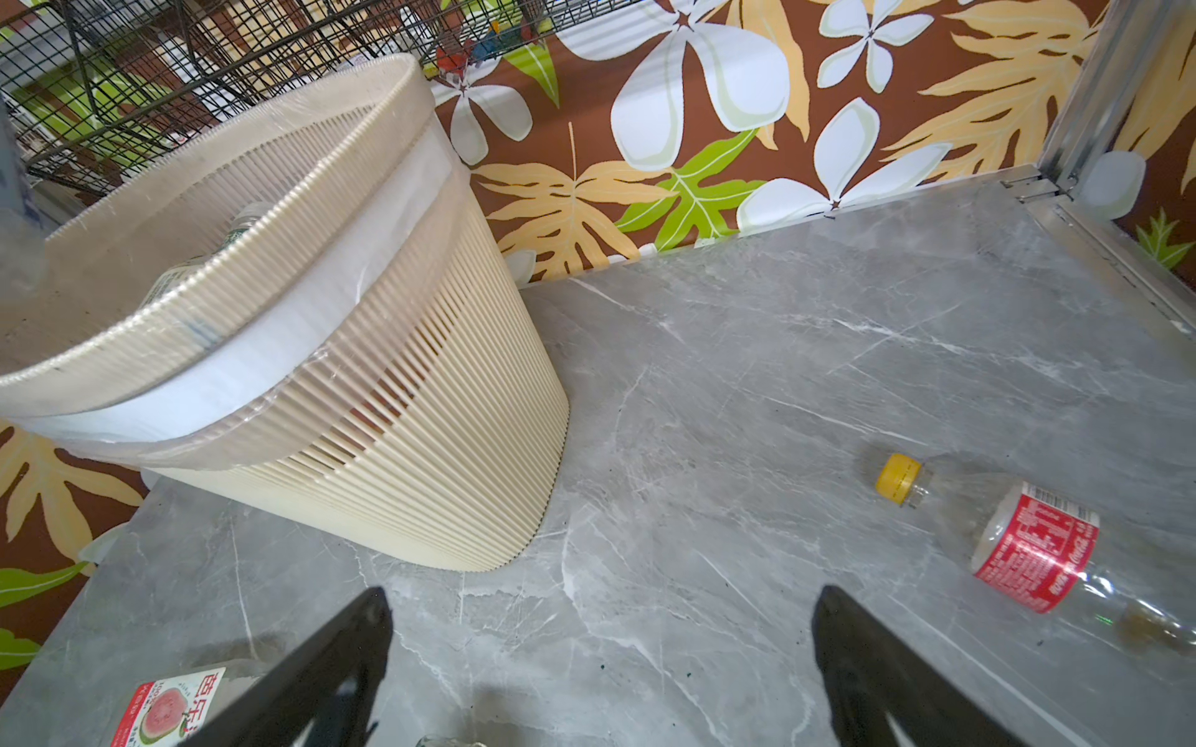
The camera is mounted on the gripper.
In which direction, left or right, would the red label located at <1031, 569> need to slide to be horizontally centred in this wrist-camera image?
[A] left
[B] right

A

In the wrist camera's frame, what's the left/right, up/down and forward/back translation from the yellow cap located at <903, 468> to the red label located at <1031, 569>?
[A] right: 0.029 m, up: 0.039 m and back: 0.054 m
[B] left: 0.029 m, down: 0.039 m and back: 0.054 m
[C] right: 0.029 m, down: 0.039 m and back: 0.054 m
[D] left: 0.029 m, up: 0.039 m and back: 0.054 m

C

